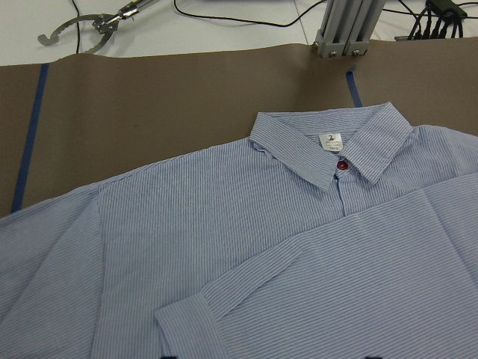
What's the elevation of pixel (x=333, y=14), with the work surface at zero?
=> 2.7 inches
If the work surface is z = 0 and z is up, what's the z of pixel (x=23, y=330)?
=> 0.0 inches
